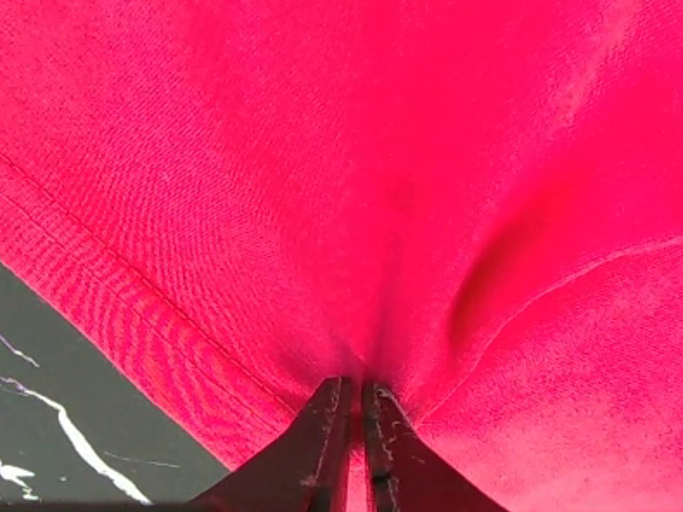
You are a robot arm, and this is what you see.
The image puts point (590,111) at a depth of 113 mm.
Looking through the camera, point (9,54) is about 135 mm away.
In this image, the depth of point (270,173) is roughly 131 mm.
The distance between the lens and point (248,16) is 120 mm.
